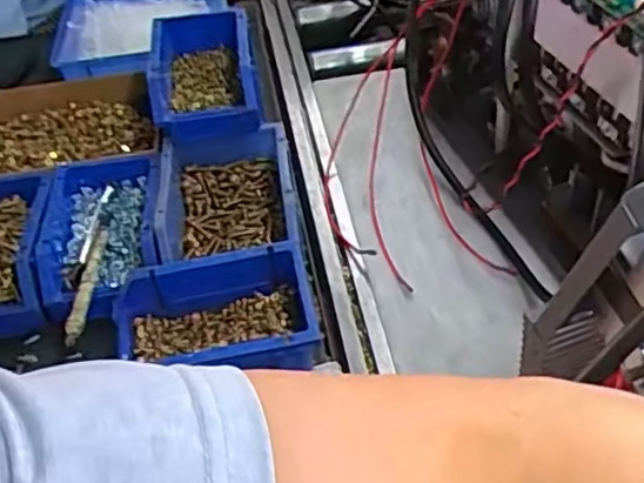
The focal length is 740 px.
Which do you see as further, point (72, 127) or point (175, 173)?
point (72, 127)

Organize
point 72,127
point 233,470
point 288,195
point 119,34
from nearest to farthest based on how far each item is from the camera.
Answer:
1. point 233,470
2. point 288,195
3. point 72,127
4. point 119,34

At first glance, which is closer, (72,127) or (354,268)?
(354,268)

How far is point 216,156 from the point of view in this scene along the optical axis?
758mm

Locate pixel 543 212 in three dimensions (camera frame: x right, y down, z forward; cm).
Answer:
(23.3, -3.1, 77.2)

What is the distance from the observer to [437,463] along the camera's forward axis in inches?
8.24

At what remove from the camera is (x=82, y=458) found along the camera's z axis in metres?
0.191

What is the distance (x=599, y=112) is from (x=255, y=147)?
0.331 metres

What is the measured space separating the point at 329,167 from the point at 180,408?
26.00 inches

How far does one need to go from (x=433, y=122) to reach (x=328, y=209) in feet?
0.574

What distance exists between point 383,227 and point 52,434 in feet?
1.992

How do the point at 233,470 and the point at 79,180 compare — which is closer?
the point at 233,470

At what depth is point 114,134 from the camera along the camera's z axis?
32.41 inches

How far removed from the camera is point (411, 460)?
0.684 ft

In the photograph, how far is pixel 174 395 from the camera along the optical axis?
0.213m

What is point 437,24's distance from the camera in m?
0.863

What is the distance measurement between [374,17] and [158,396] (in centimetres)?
103.8

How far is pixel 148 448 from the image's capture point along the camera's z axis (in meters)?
0.196

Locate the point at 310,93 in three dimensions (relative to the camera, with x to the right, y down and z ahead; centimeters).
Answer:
(-1.4, -19.3, 97.6)

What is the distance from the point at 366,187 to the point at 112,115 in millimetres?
296

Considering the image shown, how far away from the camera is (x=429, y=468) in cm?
20.8

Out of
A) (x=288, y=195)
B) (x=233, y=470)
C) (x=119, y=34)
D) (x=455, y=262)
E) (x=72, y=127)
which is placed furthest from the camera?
(x=119, y=34)

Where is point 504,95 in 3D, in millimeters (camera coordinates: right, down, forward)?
(190, -152, 769)
